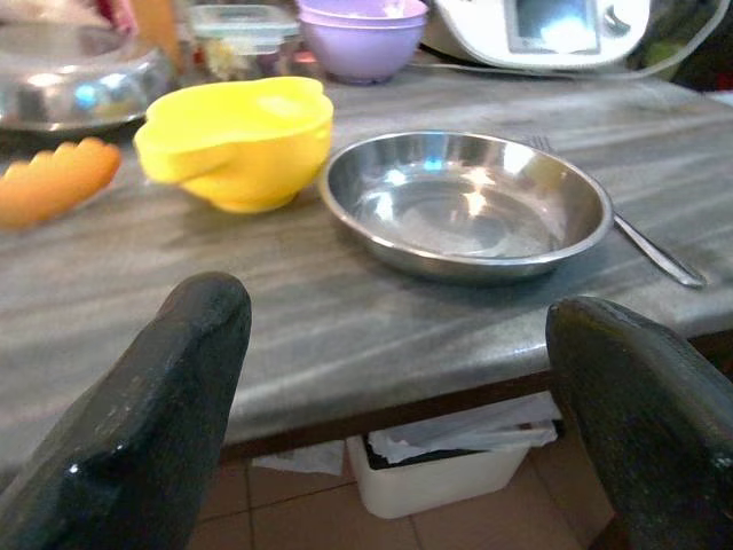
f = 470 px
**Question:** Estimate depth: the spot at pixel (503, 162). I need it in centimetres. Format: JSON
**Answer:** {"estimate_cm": 31.4}

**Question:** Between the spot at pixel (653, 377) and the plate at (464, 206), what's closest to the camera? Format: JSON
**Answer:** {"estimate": "spot at pixel (653, 377)"}

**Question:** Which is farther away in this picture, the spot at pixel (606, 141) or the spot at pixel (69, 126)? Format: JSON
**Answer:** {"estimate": "spot at pixel (606, 141)"}

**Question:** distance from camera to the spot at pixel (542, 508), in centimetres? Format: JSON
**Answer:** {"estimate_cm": 84.3}

